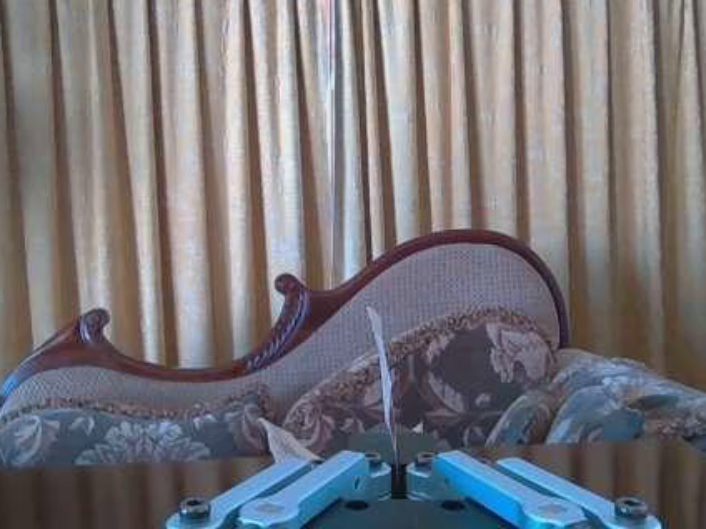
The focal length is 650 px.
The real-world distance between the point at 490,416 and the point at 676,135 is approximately 1.56 m.
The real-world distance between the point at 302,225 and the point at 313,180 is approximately 0.17 m.
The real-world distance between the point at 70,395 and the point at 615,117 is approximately 2.13 m.
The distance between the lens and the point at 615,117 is 2.50 m.
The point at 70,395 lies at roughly 1.76 m from the camera.
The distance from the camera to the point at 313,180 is 2.41 m.
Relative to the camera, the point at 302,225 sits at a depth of 2.38 m.
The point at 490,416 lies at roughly 1.56 m from the camera.
